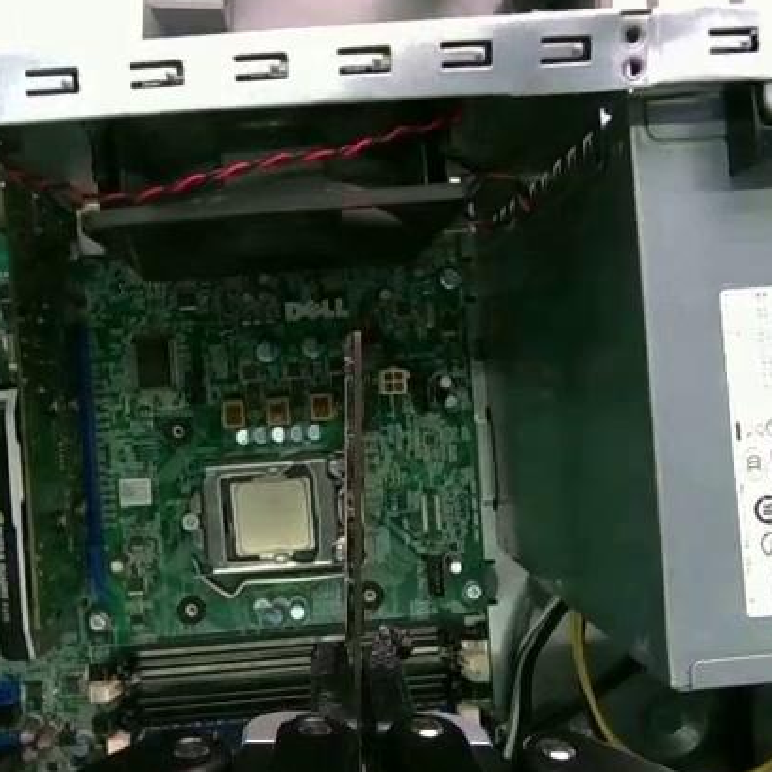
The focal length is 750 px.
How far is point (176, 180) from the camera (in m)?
0.171
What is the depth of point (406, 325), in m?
0.318
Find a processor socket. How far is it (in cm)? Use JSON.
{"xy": [270, 512], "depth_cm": 31.0}
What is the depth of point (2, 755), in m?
0.304
